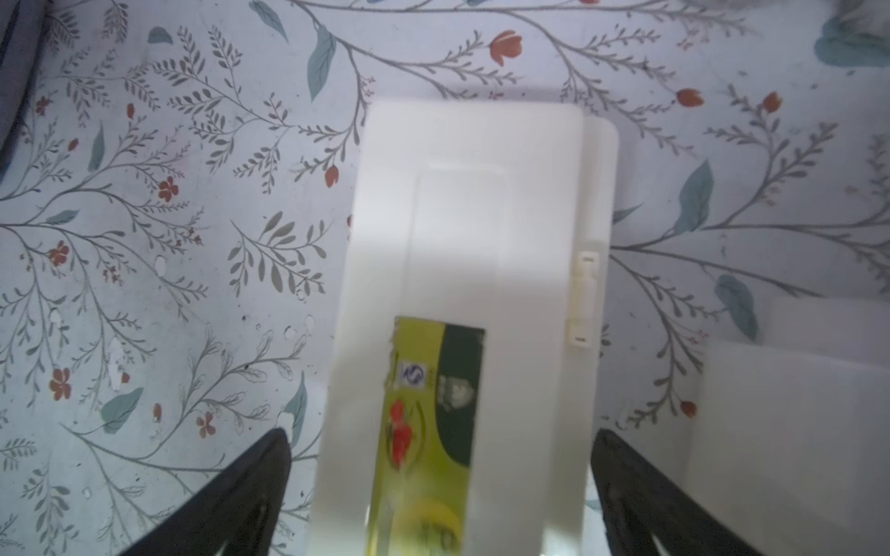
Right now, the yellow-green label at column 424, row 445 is 0.3in from the gripper tips.
